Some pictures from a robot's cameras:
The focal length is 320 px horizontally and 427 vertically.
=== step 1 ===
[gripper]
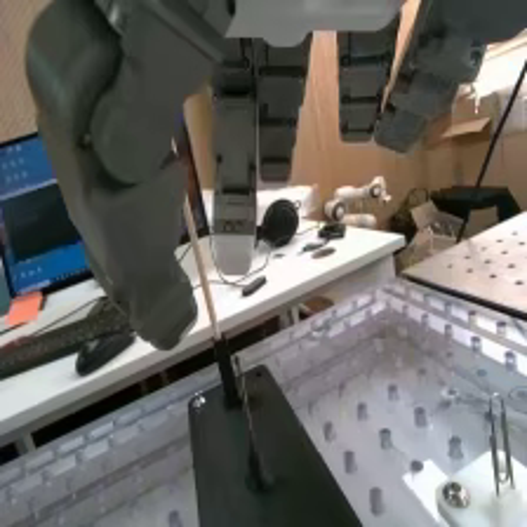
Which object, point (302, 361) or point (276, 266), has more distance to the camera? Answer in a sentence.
I'd go with point (276, 266).
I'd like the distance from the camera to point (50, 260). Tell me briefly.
About 86.6 centimetres from the camera.
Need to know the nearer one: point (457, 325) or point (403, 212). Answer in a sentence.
Point (457, 325) is nearer the lens.
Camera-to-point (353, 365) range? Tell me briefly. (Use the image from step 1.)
25.5 centimetres from the camera.
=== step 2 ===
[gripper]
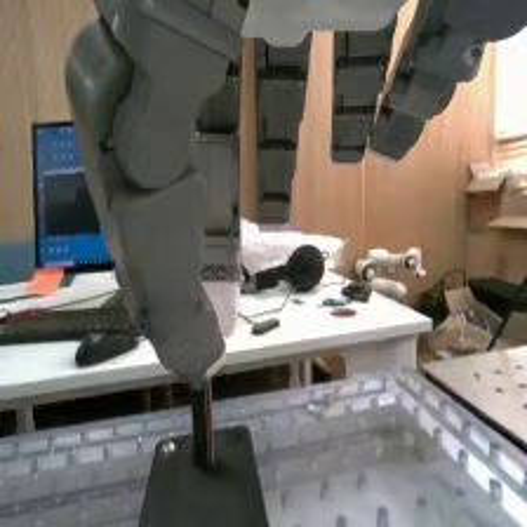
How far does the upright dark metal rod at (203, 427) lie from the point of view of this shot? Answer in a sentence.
The depth is 20.9 centimetres.
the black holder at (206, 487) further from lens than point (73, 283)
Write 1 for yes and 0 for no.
0
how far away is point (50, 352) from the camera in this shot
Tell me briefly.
About 63.1 centimetres.
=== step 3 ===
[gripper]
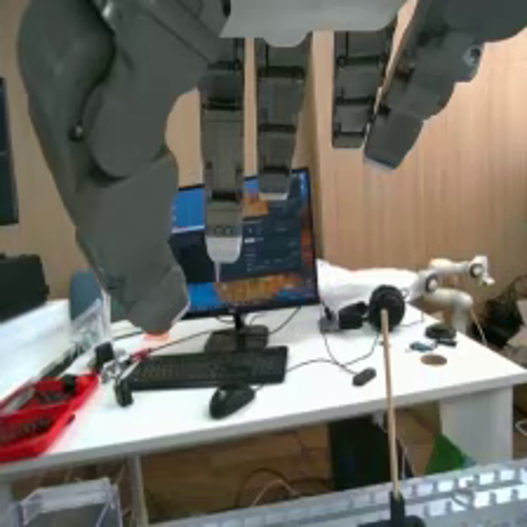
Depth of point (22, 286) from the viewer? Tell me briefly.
About 106.5 centimetres.
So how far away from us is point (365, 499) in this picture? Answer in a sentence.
I'd estimate 36.6 centimetres.
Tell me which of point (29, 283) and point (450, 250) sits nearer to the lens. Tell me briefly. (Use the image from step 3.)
Point (29, 283), by the look of it.
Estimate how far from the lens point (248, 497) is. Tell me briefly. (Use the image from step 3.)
Roughly 156.2 centimetres.
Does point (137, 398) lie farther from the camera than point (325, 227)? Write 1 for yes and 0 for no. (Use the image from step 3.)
0
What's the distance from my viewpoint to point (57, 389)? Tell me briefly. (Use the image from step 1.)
About 54.9 centimetres from the camera.
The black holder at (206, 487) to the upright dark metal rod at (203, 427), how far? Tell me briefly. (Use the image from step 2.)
2.7 centimetres or so.
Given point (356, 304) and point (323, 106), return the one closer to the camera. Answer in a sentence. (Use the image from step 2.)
It's point (356, 304).
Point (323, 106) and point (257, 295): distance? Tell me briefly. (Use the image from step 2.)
Around 191.9 centimetres.
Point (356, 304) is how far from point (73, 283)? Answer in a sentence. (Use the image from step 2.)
It comes to 105.3 centimetres.
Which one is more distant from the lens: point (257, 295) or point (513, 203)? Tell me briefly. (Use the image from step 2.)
Point (513, 203), by depth.
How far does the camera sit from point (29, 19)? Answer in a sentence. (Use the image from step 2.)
It's roughly 232.9 centimetres from the lens.
